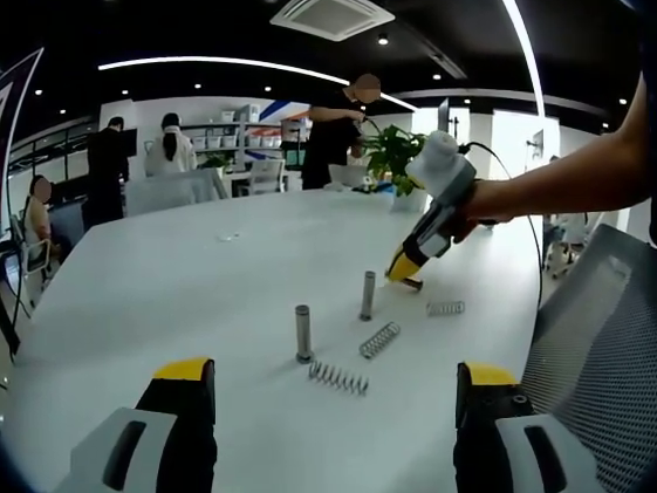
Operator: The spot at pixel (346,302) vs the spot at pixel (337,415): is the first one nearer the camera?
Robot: no
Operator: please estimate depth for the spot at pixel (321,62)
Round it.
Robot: 379 cm
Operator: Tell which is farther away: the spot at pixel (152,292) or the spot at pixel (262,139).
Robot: the spot at pixel (262,139)
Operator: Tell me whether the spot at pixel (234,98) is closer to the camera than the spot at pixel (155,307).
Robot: no
